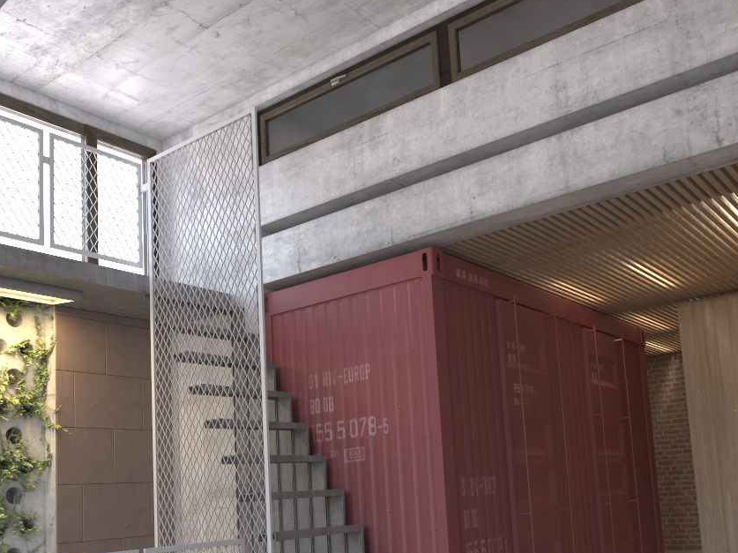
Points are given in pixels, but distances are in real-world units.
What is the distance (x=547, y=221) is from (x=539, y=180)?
0.51 meters

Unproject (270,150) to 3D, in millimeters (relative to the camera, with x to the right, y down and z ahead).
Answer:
(-934, -1173, 7667)

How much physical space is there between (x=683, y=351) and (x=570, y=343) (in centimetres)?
144

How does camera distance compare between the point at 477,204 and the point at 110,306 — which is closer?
the point at 477,204

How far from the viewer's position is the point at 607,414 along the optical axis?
8.46m

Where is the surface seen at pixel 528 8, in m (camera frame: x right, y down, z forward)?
(1.19, -1.96, 6.09)

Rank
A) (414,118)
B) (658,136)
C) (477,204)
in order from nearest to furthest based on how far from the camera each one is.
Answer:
(658,136)
(477,204)
(414,118)

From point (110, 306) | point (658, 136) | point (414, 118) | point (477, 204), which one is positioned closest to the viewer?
point (658, 136)

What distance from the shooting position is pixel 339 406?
657cm

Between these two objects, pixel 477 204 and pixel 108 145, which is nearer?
pixel 477 204

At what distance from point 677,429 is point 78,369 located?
932 centimetres

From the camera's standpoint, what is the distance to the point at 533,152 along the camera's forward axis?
5.70 m

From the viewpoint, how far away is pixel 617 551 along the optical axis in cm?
800

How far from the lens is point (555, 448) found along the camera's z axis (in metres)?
7.40

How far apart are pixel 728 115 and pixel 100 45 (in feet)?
16.4

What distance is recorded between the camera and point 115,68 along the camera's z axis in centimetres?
728

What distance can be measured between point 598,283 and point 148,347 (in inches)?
178

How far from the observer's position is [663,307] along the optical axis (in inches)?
360

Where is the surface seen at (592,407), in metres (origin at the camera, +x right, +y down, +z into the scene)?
(2.41, 1.40, 8.16)

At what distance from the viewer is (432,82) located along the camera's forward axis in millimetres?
6548

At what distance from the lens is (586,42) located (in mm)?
5597

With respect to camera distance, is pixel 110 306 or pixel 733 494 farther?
pixel 733 494

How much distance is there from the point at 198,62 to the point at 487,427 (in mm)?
4078
